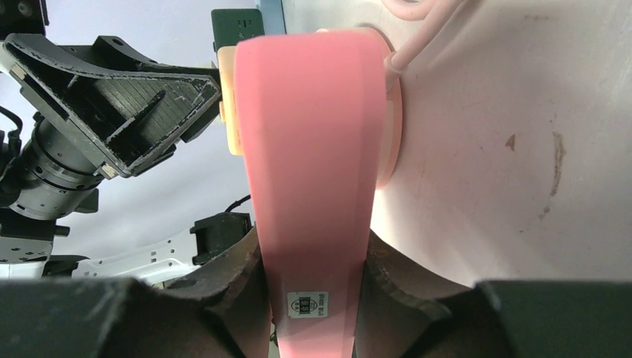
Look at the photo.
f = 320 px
[request] hey which is further back, the strip at x=305, y=134 or the spot at x=472, y=239
(1) the spot at x=472, y=239
(2) the strip at x=305, y=134
[reply] 1
[request] hey which is further back, the spot at x=208, y=109 or the spot at x=624, y=104
(1) the spot at x=624, y=104
(2) the spot at x=208, y=109
[reply] 2
[request] hey which is further back, the spot at x=273, y=139 or the spot at x=176, y=134
(1) the spot at x=273, y=139
(2) the spot at x=176, y=134
[reply] 2
[request] hey which is further back, the spot at x=169, y=261 or the spot at x=339, y=252
(1) the spot at x=169, y=261
(2) the spot at x=339, y=252
[reply] 1
